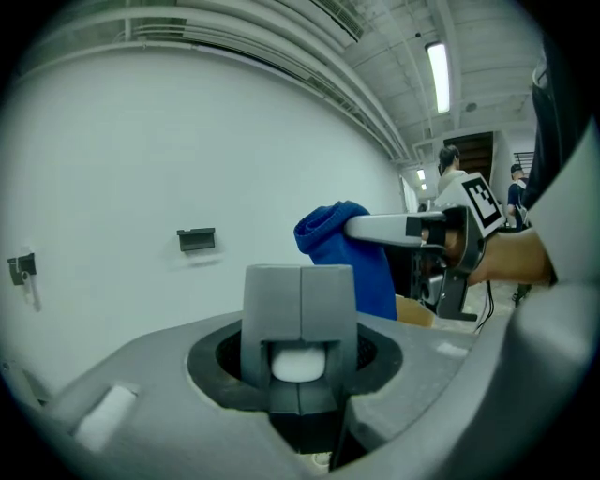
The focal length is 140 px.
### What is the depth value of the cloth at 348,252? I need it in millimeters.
Estimated at 140mm.

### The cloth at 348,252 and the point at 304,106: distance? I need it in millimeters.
About 1630mm apart.

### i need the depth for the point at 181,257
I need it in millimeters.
Depth: 574mm.

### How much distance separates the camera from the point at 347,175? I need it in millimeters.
Estimated at 1473mm.

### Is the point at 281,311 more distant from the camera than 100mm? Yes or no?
No.

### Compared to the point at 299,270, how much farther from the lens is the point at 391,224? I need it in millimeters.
Roughly 46mm.

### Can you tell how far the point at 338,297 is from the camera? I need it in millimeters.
Estimated at 66mm.

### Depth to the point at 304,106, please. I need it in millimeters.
Roughly 1101mm from the viewpoint.

